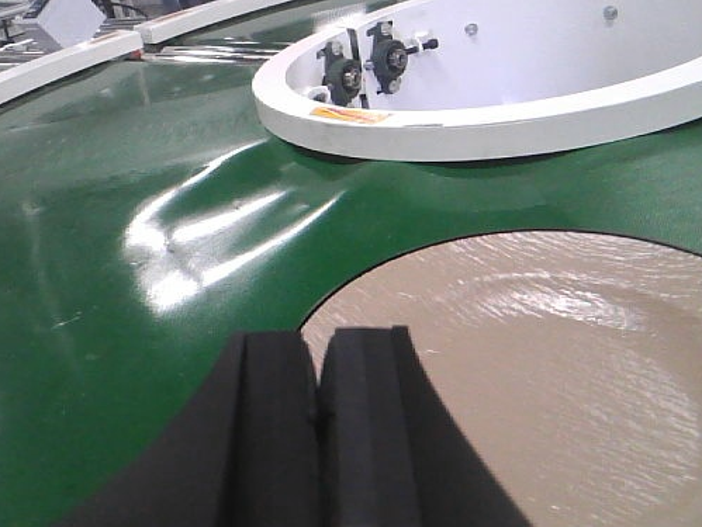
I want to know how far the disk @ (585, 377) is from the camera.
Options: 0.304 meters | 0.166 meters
0.304 meters
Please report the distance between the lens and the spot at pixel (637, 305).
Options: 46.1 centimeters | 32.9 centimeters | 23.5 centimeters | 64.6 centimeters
32.9 centimeters
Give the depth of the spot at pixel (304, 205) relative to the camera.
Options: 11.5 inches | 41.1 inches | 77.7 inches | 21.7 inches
21.7 inches
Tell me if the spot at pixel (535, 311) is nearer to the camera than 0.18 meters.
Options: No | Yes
No
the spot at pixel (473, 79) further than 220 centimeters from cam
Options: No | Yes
No
